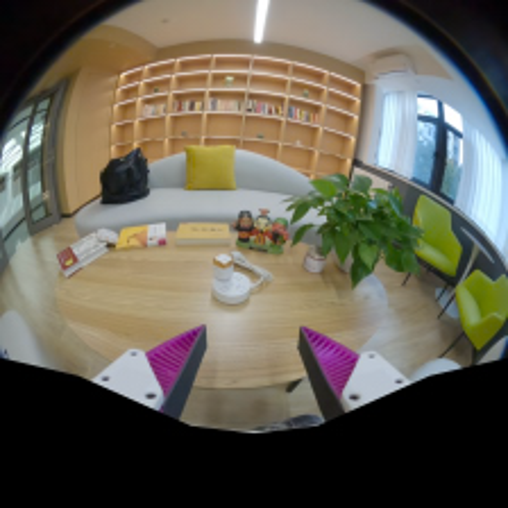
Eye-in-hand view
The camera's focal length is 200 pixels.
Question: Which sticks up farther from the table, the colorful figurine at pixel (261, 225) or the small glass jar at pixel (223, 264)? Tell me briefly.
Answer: The colorful figurine is taller.

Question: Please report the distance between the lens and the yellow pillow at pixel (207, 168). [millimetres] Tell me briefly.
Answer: 1389mm, roughly.

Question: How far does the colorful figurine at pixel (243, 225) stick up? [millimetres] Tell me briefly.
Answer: I'd say 115mm.

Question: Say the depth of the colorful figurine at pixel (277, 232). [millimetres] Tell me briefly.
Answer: 673mm from the camera.

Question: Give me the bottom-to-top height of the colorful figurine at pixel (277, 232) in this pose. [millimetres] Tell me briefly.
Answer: Its top is 110mm up.

